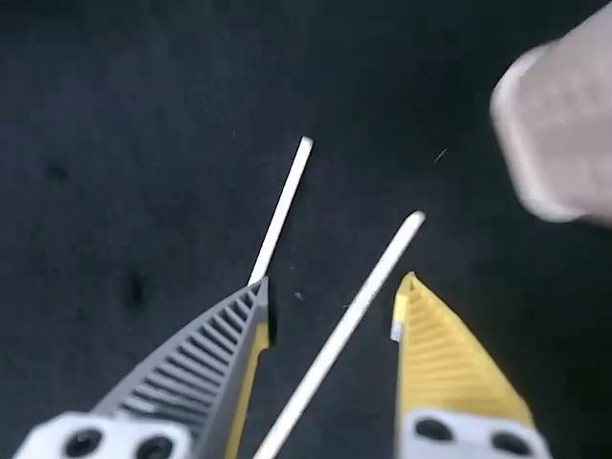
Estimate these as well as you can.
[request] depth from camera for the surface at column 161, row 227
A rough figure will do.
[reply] 23 cm or so.
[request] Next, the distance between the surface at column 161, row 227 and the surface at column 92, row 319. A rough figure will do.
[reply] 7 cm or so.
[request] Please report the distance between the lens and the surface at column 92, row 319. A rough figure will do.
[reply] 24 cm or so.
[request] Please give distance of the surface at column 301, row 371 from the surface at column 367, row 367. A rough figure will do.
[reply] Close to 4 cm.
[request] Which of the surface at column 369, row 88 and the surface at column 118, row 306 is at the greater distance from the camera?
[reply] Looks like the surface at column 118, row 306.
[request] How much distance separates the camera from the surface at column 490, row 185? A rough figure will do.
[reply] Its depth is about 20 cm.
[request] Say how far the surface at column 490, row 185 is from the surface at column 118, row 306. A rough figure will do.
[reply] 20 cm
